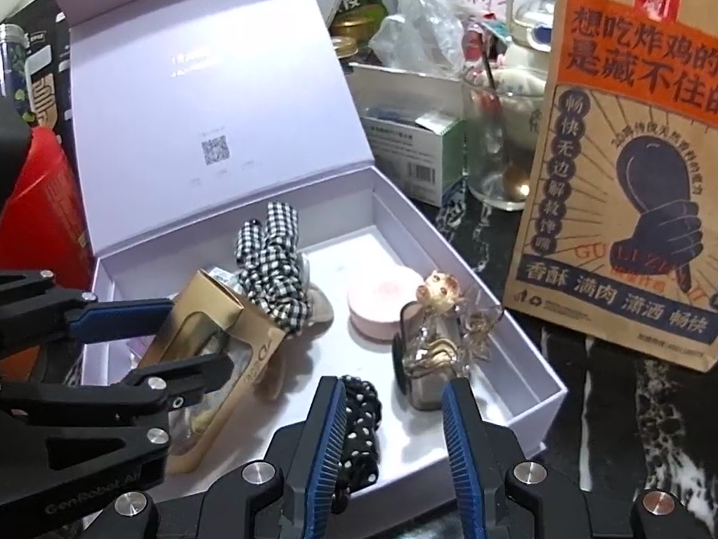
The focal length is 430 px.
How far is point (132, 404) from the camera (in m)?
0.118
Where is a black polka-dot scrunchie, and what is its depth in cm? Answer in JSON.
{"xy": [357, 472], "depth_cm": 16.0}
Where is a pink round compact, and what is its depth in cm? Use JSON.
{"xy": [376, 294], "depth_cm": 26.8}
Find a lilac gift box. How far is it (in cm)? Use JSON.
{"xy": [213, 100], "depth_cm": 28.9}
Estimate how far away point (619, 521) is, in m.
0.065
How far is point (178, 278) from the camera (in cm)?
30.2
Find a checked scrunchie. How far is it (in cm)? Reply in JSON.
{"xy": [268, 256], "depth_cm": 24.0}
